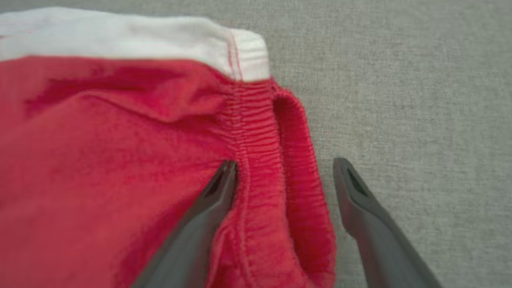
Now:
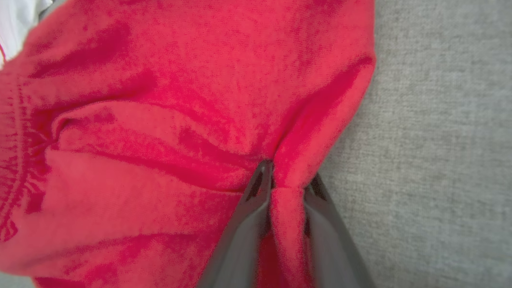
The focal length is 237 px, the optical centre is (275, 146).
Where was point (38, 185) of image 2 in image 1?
out of view
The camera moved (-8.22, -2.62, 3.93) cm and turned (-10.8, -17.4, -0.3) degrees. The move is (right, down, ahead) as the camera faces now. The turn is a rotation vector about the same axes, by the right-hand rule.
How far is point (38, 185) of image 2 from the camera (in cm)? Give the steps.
In image 1: out of view, so can't triangulate
Depth ≈ 14.9 cm
